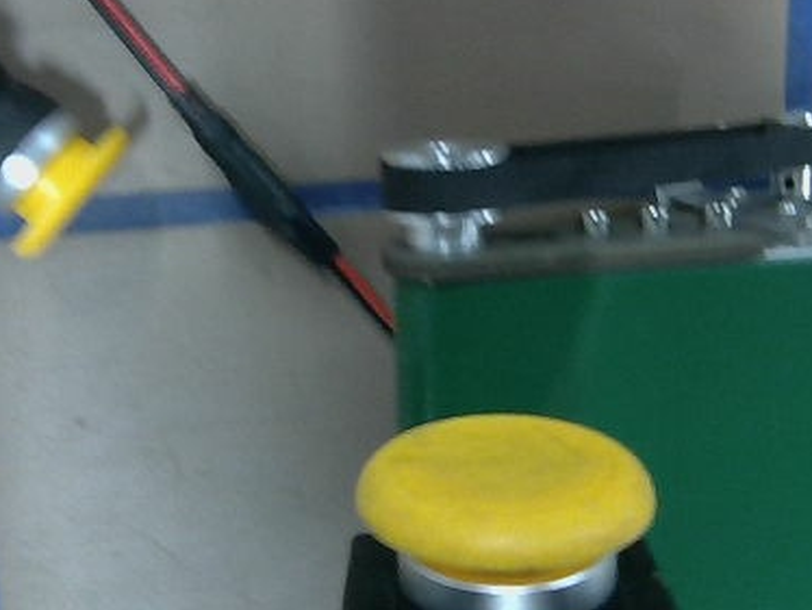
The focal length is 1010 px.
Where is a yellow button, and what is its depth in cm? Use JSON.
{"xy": [500, 500], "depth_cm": 12.1}
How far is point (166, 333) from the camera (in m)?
0.273
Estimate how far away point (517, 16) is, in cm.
27.2
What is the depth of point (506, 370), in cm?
21.4
